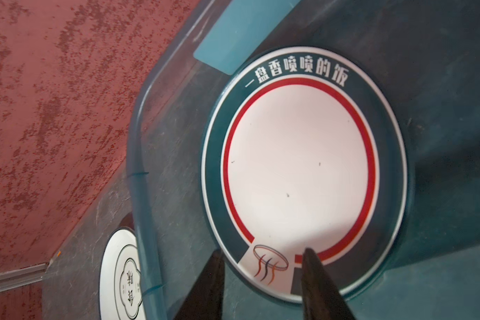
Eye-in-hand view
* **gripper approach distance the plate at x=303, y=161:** 9.9 cm.
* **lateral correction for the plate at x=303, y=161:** Right.
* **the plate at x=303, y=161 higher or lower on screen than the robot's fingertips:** Higher.
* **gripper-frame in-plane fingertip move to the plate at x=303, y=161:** 3.9 cm to the right, 2.0 cm down.
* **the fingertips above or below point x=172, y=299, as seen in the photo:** Above.
